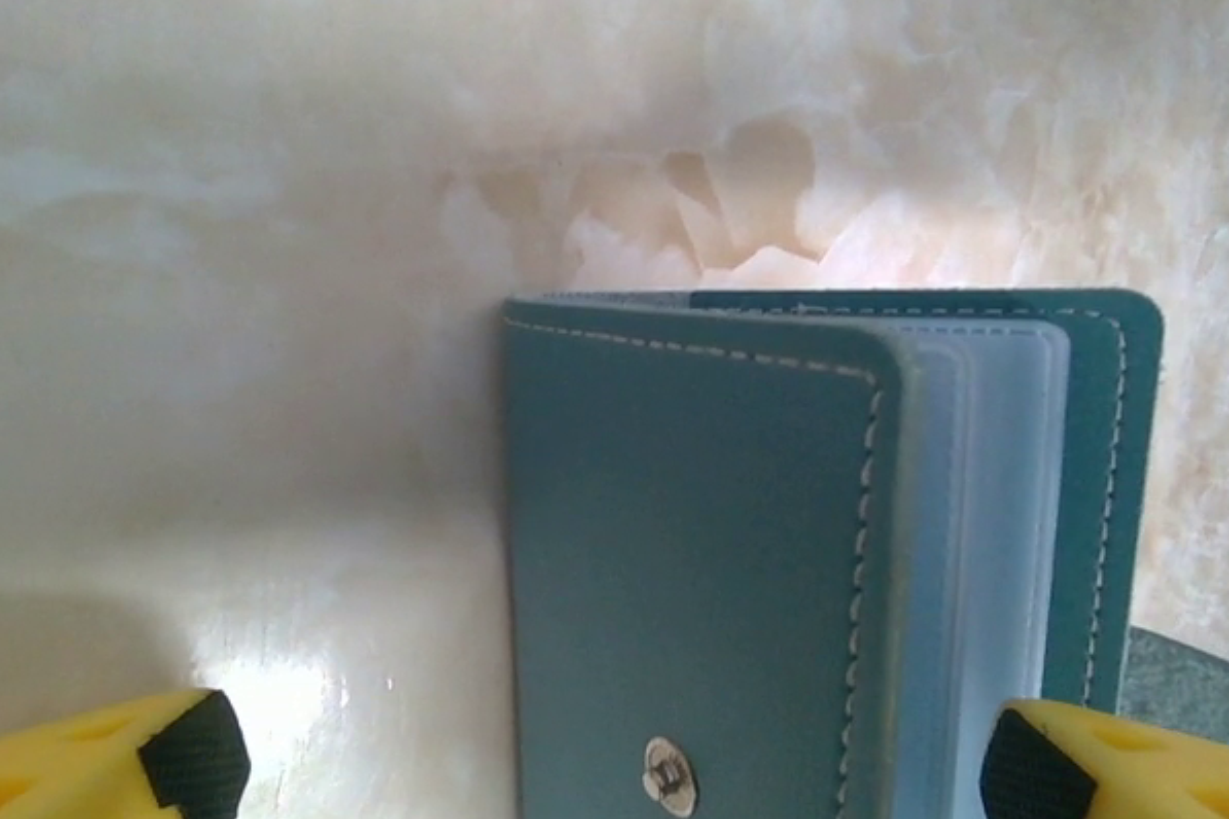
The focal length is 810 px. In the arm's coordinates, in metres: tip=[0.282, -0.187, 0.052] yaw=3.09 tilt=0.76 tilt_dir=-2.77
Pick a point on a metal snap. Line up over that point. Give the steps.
Metal snap: pixel (668, 774)
Spot straight below the gripper: (442, 632)
Offset right in the image ≈ 0.007 m
Offset up in the image ≈ -0.007 m
Image right, in the arm's axes = (cos(yaw), sin(yaw)) = (cos(3.09), sin(3.09)) = (-0.999, 0.052)
Image up, in the arm's axes = (-sin(yaw), cos(yaw)) = (-0.052, -0.999)
Move = offset right * image right + offset up * image up = 0.007 * (-0.999, 0.052) + (-0.007) * (-0.052, -0.999) = (-0.007, 0.007) m
Target = tip + move = (0.282, -0.187) + (-0.007, 0.007) = (0.275, -0.180) m
Distance to move = sqrt((-0.007)^2 + 0.007^2) = 0.010 m
Lined up before the move (within 0.02 m)? 0.010 < 0.02, so yes
